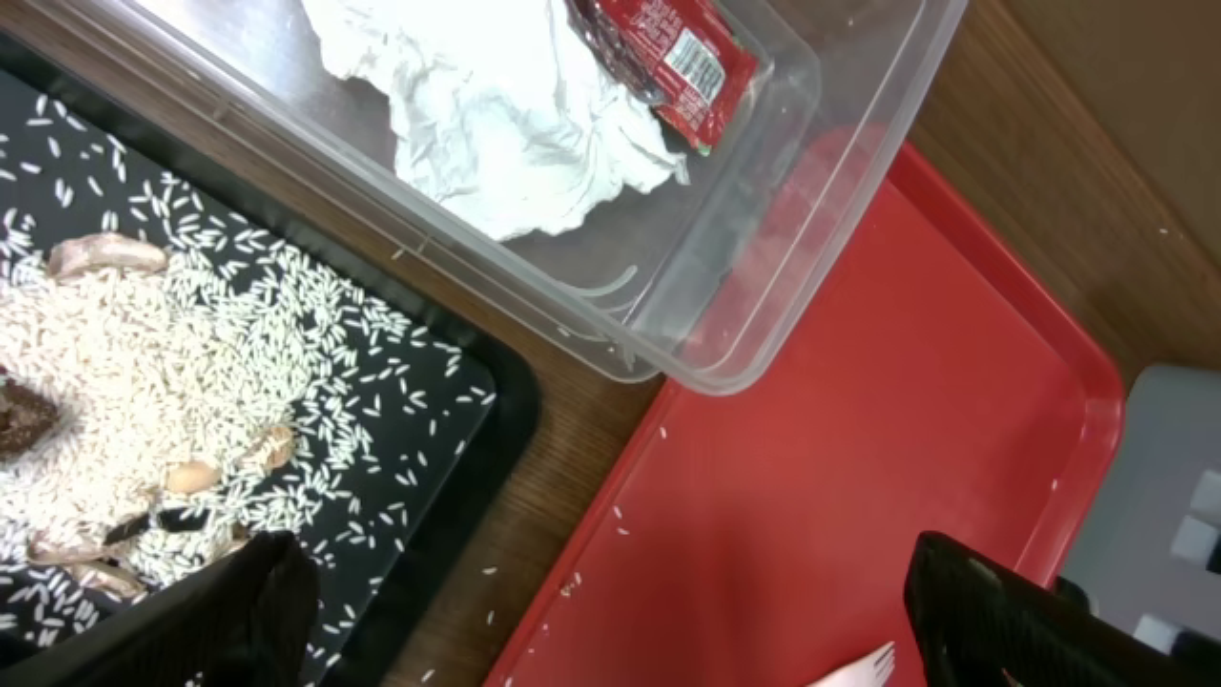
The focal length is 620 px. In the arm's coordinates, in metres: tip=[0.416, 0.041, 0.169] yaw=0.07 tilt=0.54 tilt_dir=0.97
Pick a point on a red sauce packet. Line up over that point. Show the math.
Red sauce packet: at (676, 35)
Where the gripper would land: (462, 407)
Gap right in the image ≈ 0.086 m
Gap up in the image ≈ 0.159 m
Image right, in the arm's axes = (cos(yaw), sin(yaw)) = (cos(0.07), sin(0.07)) = (0.998, 0.070)
Image up, in the arm's axes = (-sin(yaw), cos(yaw)) = (-0.070, 0.998)
Move = gap right × image right + gap up × image up = 0.086 × (0.998, 0.070) + 0.159 × (-0.070, 0.998) = (0.075, 0.165) m
Goal = tip + move = (0.416, 0.041) + (0.075, 0.165) = (0.491, 0.206) m
Distance to move = √(0.075² + 0.165²) = 0.181 m
Lined up before moving (within 0.02 m)? 0.181 ≥ 0.02, so no
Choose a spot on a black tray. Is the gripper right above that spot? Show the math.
Black tray: at (472, 447)
Where the gripper would land: (462, 407)
Gap right in the image ≈ 0.005 m
Gap up in the image ≈ -0.017 m
Image right, in the arm's axes = (cos(yaw), sin(yaw)) = (cos(0.07), sin(0.07)) = (0.998, 0.070)
Image up, in the arm's axes = (-sin(yaw), cos(yaw)) = (-0.070, 0.998)
Move = gap right × image right + gap up × image up = 0.005 × (0.998, 0.070) + (-0.017) × (-0.070, 0.998) = (0.006, -0.017) m
Goal = tip + move = (0.416, 0.041) + (0.006, -0.017) = (0.422, 0.024) m
Distance to move = √(0.006² + (-0.017)²) = 0.018 m
Lined up (within 0.02 m)? 0.018 < 0.02, so yes
